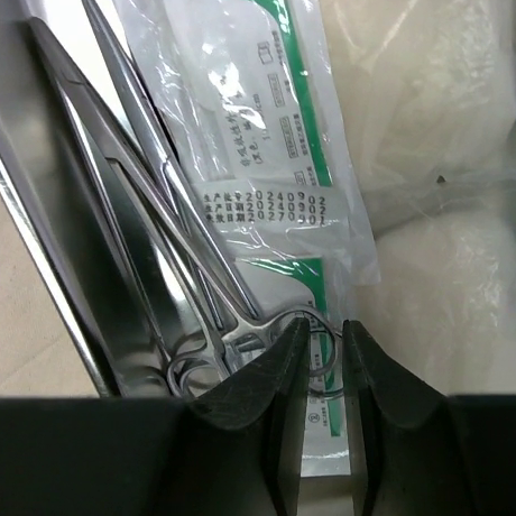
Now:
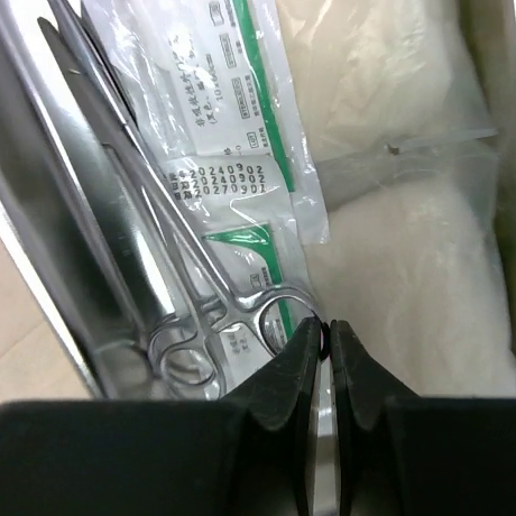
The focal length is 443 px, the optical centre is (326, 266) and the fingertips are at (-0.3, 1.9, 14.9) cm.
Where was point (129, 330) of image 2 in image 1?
[151, 349]
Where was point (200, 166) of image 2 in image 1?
[236, 192]
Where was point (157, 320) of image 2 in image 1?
[179, 339]
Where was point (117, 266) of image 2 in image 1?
[142, 286]
